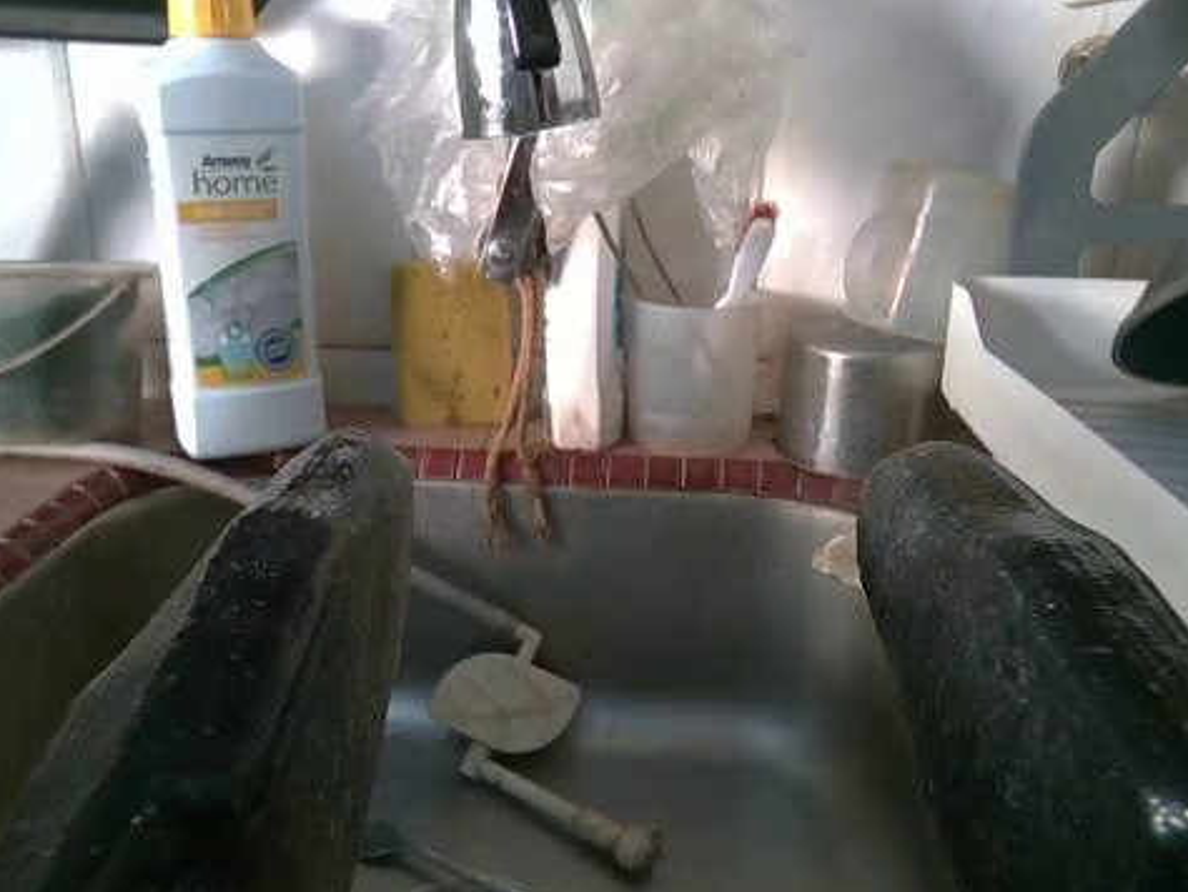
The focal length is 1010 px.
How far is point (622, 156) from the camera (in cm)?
41.9
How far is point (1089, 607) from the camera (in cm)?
6.6
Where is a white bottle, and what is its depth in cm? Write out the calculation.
Pixel: (241, 241)
Opposite edges: (156, 224), (306, 214)
Span in pixels = sqrt((306 - 156)^2 + (224 - 214)^2) = 150 px
Actual span: about 7.2 cm
Depth = focal length * actual span / span in pixels = 1010 * 7.2 / 150 = 48.5 cm
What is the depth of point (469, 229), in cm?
49.8
